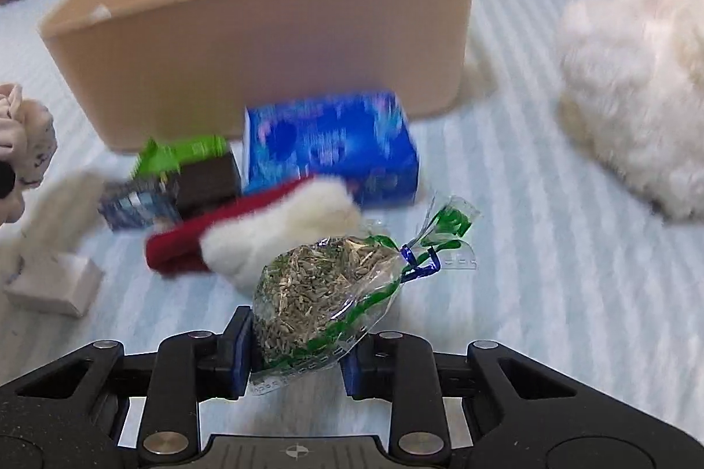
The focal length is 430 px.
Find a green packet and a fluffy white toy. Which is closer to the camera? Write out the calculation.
Green packet: at (158, 158), depth ≈ 27.5 cm
Fluffy white toy: at (319, 210), depth ≈ 18.6 cm
Depths: 18.6 < 27.5
Answer: fluffy white toy
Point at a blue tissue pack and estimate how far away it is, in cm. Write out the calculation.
Pixel: (355, 136)
Edge pixels: (244, 158), (413, 146)
Span in the image = √((413 - 244)² + (158 - 146)²) = 169 px
Physical span ≈ 9.1 cm
Depth = focal length · physical span / span in the image = 430 · 9.1 / 169 = 23.2 cm
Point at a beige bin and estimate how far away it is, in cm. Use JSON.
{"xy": [194, 32], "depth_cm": 22.6}
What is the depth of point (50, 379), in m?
0.073
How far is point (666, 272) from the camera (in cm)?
18.4
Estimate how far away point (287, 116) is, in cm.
24.8
